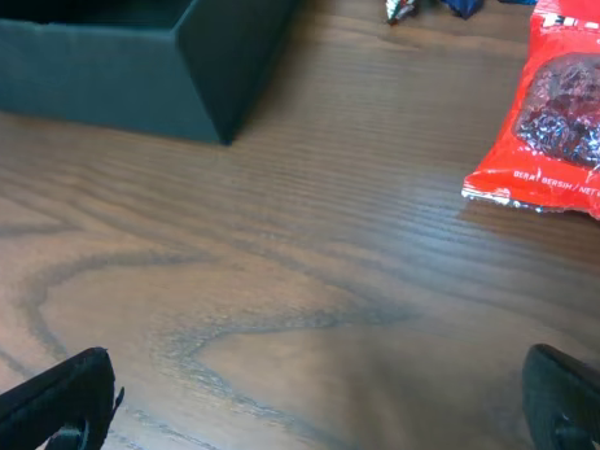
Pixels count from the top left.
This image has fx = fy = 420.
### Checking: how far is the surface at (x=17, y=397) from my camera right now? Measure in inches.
~2.8 in

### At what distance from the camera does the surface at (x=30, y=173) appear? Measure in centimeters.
~27.7 cm

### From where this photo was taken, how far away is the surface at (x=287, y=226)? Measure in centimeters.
~22.4 cm

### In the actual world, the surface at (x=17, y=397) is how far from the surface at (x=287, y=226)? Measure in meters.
~0.161 m

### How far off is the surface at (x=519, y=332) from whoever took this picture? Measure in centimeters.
~17.7 cm

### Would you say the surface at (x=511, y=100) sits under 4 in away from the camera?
No

